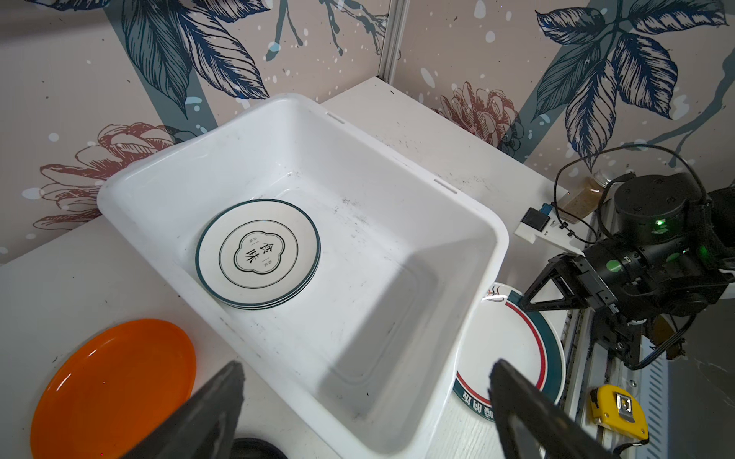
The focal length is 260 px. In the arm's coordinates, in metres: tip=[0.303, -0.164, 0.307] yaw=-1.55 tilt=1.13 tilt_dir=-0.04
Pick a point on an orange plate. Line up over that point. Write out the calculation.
Orange plate: pixel (123, 381)
Going straight down, the gripper lands at: (333, 421)
Offset right in the image ~ -0.253 m
Offset up in the image ~ 0.036 m
Image right, in the arm's axes = (cos(yaw), sin(yaw)) = (cos(-1.55), sin(-1.55)) = (0.021, -1.000)
Image up, in the arm's axes = (-sin(yaw), cos(yaw)) = (1.000, 0.021)
Move = offset right * image right + offset up * image up = -0.253 * (0.021, -1.000) + 0.036 * (1.000, 0.021) = (0.031, 0.254) m
Target = tip + move = (0.303, -0.164) + (0.031, 0.254) = (0.334, 0.090) m
Distance to move = sqrt(0.031**2 + 0.254**2) = 0.256 m
Already lined up (within 0.02 m)? 0.256 >= 0.02, so no
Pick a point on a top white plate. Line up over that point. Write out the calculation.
Top white plate: pixel (258, 247)
Going straight down, the gripper lands at: (333, 421)
Offset right in the image ~ -0.138 m
Offset up in the image ~ 0.218 m
Image right, in the arm's axes = (cos(yaw), sin(yaw)) = (cos(-1.55), sin(-1.55)) = (0.021, -1.000)
Image up, in the arm's axes = (-sin(yaw), cos(yaw)) = (1.000, 0.021)
Move = offset right * image right + offset up * image up = -0.138 * (0.021, -1.000) + 0.218 * (1.000, 0.021) = (0.215, 0.143) m
Target = tip + move = (0.303, -0.164) + (0.215, 0.143) = (0.518, -0.021) m
Distance to move = sqrt(0.215**2 + 0.143**2) = 0.258 m
Already lined up (within 0.02 m)? 0.258 >= 0.02, so no
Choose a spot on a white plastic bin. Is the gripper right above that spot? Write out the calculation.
White plastic bin: pixel (353, 349)
Going straight down, the gripper lands at: (333, 421)
Offset right in the image ~ 0.023 m
Offset up in the image ~ 0.080 m
Image right, in the arm's axes = (cos(yaw), sin(yaw)) = (cos(-1.55), sin(-1.55)) = (0.021, -1.000)
Image up, in the arm's axes = (-sin(yaw), cos(yaw)) = (1.000, 0.021)
Move = offset right * image right + offset up * image up = 0.023 * (0.021, -1.000) + 0.080 * (1.000, 0.021) = (0.080, -0.021) m
Target = tip + move = (0.303, -0.164) + (0.080, -0.021) = (0.383, -0.185) m
Distance to move = sqrt(0.080**2 + (-0.021)**2) = 0.083 m
Lined up (within 0.02 m)? 0.083 >= 0.02, so no
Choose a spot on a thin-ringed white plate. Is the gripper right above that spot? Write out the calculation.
Thin-ringed white plate: pixel (514, 335)
Going straight down, the gripper lands at: (333, 421)
Offset right in the image ~ 0.271 m
Offset up in the image ~ 0.100 m
Image right, in the arm's axes = (cos(yaw), sin(yaw)) = (cos(-1.55), sin(-1.55)) = (0.021, -1.000)
Image up, in the arm's axes = (-sin(yaw), cos(yaw)) = (1.000, 0.021)
Move = offset right * image right + offset up * image up = 0.271 * (0.021, -1.000) + 0.100 * (1.000, 0.021) = (0.106, -0.269) m
Target = tip + move = (0.303, -0.164) + (0.106, -0.269) = (0.409, -0.433) m
Distance to move = sqrt(0.106**2 + (-0.269)**2) = 0.289 m
Lined up (within 0.02 m)? 0.289 >= 0.02, so no
